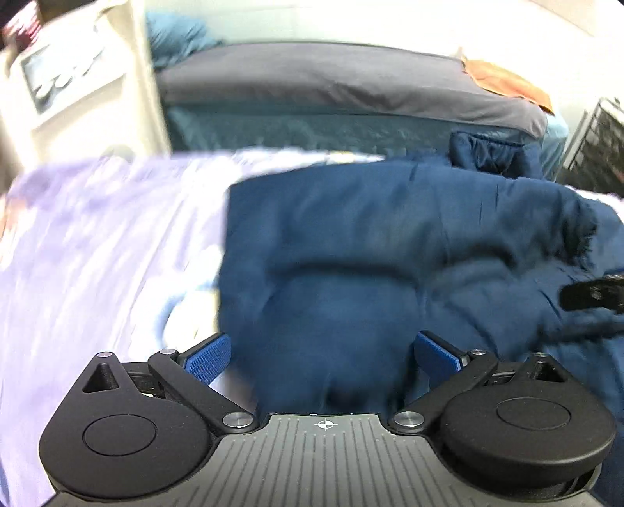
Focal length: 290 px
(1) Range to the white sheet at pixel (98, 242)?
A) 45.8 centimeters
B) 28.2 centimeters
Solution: B)
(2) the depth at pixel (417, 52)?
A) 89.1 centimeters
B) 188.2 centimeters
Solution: A)
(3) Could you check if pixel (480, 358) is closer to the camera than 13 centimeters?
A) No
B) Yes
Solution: B)
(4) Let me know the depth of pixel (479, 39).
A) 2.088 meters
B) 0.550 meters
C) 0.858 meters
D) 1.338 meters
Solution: C)
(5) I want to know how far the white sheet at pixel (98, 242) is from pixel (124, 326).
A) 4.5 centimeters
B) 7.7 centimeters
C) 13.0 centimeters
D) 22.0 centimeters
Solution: C)
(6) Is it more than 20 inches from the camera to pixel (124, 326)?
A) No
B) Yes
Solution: A)
